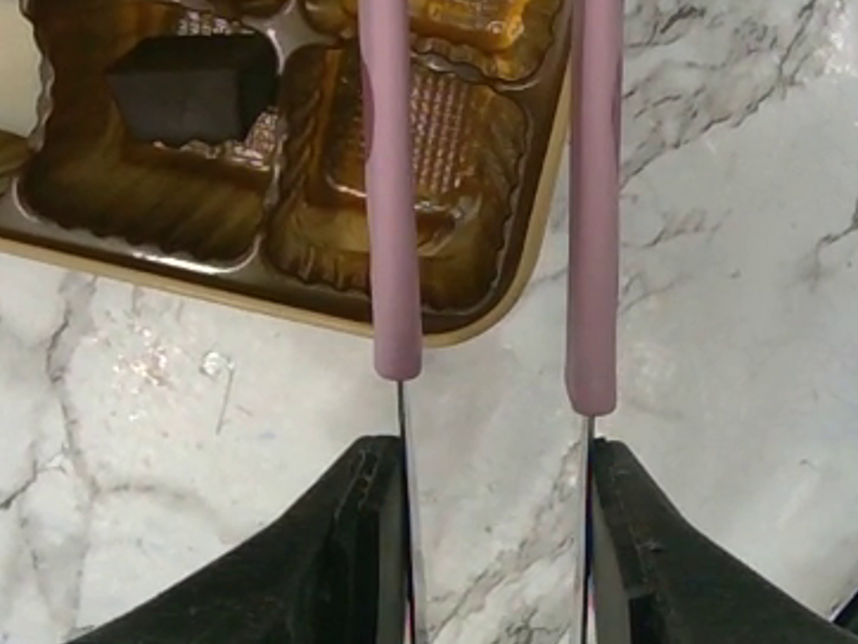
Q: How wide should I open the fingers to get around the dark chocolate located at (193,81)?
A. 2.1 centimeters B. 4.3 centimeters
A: A. 2.1 centimeters
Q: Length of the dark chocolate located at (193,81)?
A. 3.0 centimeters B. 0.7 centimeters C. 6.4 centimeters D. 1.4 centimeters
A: A. 3.0 centimeters
